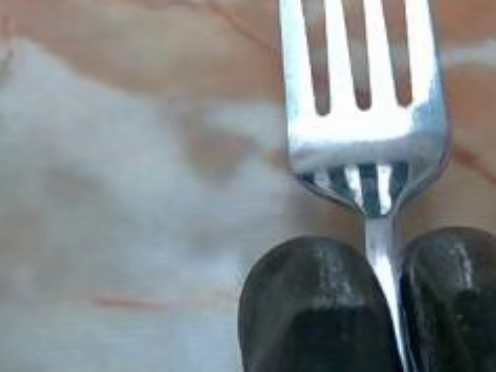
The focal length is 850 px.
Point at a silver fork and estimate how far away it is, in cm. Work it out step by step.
Pixel: (370, 158)
Opposite edges: (289, 132), (446, 122)
Span in the image = sqrt((446 - 289)**2 + (132 - 122)**2) = 157 px
Physical span ~ 2.5 cm
Distance from the camera = focal length * physical span / span in the image = 850 * 2.5 / 157 = 13.5 cm
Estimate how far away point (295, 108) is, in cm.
13.8
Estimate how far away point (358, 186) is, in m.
0.13
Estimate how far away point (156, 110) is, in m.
0.16
